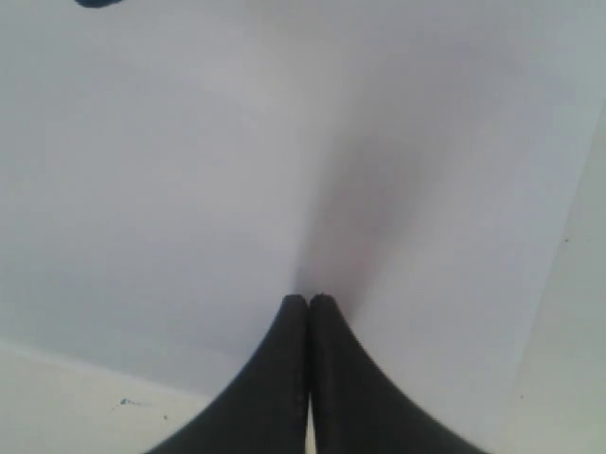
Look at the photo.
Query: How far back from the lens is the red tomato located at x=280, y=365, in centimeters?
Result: I don't see any red tomato in this image.
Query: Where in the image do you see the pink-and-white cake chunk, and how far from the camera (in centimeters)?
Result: I'd need a view that shows the pink-and-white cake chunk, and this one doesn't.
